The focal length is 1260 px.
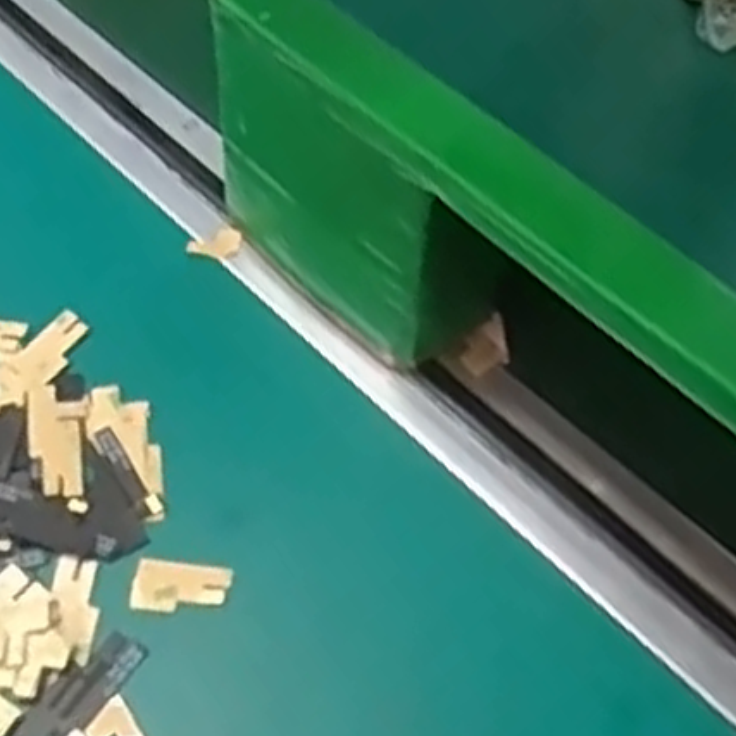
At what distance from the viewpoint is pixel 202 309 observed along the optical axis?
16.54 inches

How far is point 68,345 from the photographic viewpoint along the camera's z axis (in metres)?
0.407

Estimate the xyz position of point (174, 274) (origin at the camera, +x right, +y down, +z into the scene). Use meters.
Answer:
(-0.067, -0.032, 0.428)

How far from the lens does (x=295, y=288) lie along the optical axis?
424 millimetres

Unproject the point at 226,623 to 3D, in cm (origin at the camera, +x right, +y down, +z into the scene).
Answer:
(-4.1, 7.2, 36.1)

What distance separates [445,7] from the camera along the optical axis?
36.7cm

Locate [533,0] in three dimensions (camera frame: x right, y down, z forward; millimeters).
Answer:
(48, -109, 370)

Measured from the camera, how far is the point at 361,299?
0.398 metres

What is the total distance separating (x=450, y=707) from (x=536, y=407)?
100 millimetres

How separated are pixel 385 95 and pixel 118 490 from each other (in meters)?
0.144

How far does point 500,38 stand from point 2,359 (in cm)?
18.7

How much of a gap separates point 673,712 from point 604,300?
0.394 feet

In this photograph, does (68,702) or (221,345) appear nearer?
(68,702)

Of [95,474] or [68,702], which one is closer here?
[68,702]

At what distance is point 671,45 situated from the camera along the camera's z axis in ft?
1.198

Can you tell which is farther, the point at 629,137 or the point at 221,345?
the point at 221,345

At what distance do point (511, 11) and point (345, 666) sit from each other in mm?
193

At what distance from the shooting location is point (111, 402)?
1.300 feet

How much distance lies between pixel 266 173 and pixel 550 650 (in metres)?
0.167

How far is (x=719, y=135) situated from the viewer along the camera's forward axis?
0.361 meters

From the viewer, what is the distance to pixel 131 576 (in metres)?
0.366
